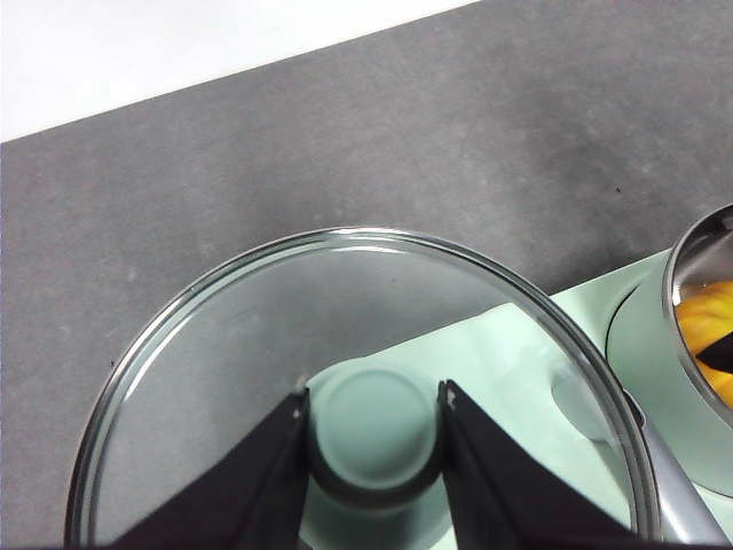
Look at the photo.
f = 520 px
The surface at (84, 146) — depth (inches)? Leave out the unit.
19.9
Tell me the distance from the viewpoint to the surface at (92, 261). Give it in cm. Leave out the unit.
44.6
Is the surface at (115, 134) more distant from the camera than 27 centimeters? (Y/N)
Y
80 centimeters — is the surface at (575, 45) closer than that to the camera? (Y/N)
Y
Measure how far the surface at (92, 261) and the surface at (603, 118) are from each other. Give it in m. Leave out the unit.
0.494
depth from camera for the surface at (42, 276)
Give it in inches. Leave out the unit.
17.3
